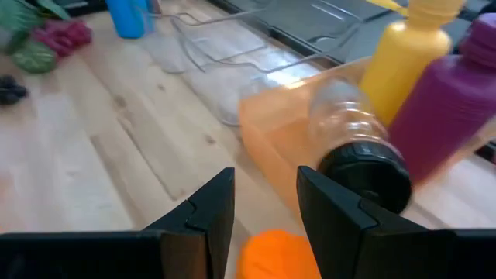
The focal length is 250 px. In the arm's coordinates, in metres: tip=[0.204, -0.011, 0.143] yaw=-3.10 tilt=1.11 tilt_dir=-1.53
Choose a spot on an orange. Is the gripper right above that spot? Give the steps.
Orange: at (280, 252)
Where the gripper would land: (261, 261)
Offset right in the picture: about 0.015 m
Offset up in the picture: about 0.007 m
Picture right, in the arm's axes = (cos(yaw), sin(yaw)) = (cos(-3.10), sin(-3.10)) = (-0.999, -0.042)
Picture up, in the arm's axes = (-sin(yaw), cos(yaw)) = (0.042, -0.999)
Move = offset right * picture right + offset up * picture up = 0.015 * (-0.999, -0.042) + 0.007 * (0.042, -0.999) = (-0.015, -0.008) m
New position = tip + move = (0.204, -0.011) + (-0.015, -0.008) = (0.189, -0.019) m
Length of the move = sqrt((-0.015)^2 + (-0.008)^2) = 0.017 m
Lined up (within 0.02 m)? 0.017 < 0.02, so yes
